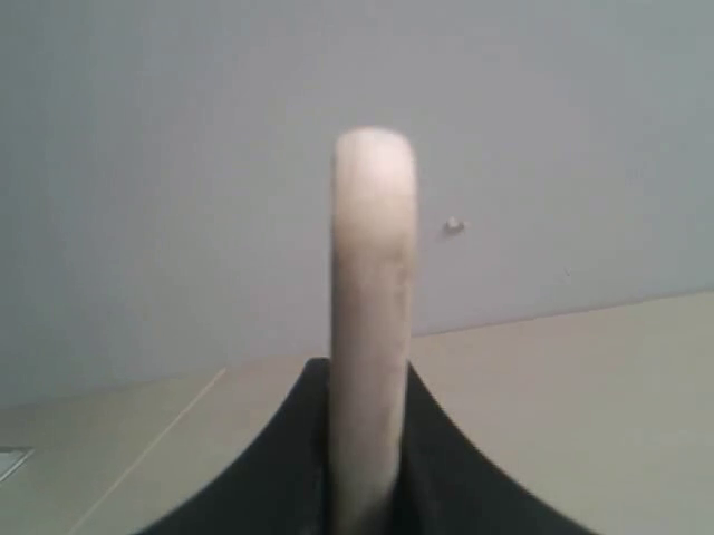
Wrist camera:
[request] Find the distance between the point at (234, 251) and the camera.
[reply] 73.5 cm
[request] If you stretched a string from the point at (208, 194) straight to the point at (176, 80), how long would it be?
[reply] 14.3 cm
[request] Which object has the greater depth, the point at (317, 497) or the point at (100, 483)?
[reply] the point at (100, 483)
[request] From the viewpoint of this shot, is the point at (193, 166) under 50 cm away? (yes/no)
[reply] no
